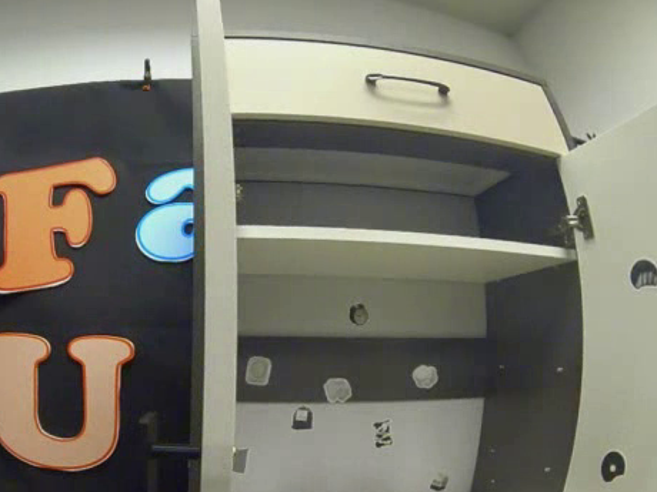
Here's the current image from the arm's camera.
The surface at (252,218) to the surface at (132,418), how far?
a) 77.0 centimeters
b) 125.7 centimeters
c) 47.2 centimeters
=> c) 47.2 centimeters
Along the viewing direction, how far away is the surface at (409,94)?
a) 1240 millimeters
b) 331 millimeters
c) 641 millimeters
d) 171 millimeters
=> c) 641 millimeters
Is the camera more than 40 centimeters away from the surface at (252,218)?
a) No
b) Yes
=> b) Yes
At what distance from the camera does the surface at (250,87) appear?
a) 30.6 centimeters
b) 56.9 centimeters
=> b) 56.9 centimeters
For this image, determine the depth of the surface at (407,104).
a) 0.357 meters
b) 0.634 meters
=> b) 0.634 meters
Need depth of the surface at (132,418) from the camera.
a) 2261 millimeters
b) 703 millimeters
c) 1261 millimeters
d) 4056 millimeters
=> b) 703 millimeters
